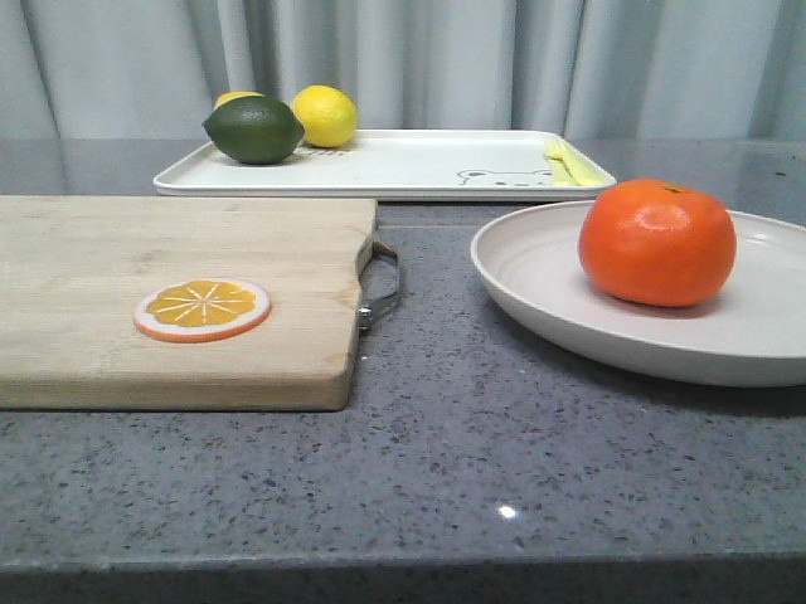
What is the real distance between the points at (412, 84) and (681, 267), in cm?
60.8
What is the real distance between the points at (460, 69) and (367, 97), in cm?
11.6
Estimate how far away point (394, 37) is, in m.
0.722
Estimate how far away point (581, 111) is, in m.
0.750
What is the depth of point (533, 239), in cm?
37.6
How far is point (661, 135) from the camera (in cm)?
80.8
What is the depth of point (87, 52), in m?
0.734
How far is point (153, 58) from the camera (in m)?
0.709
